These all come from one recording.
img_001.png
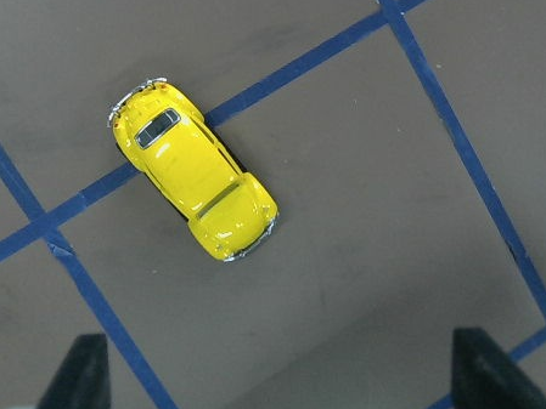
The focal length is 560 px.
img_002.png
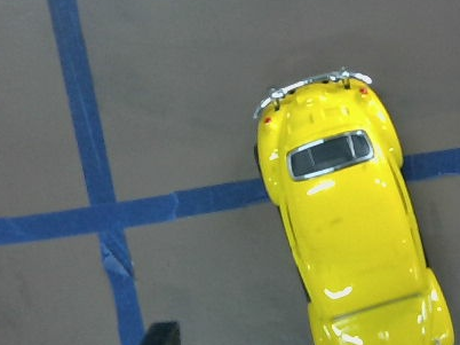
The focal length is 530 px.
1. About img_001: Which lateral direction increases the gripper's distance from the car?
right
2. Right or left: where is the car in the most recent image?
right
